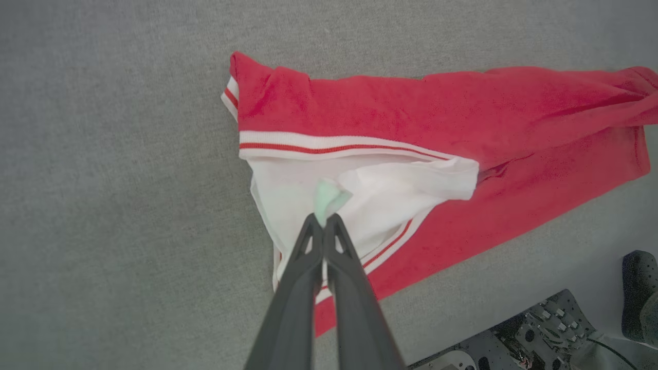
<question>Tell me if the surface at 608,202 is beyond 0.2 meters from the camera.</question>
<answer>Yes</answer>
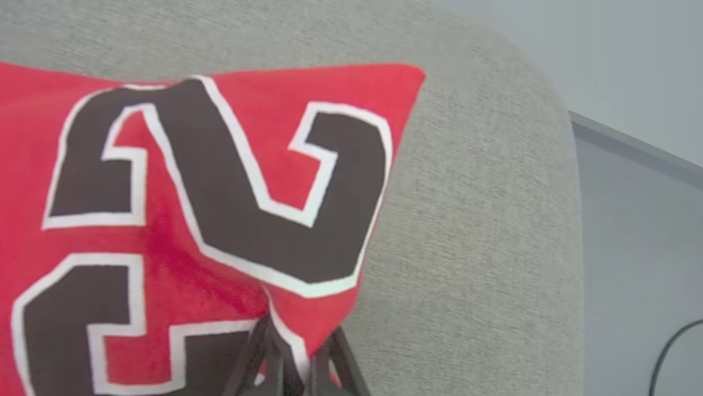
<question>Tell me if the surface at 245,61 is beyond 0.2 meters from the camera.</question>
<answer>Yes</answer>
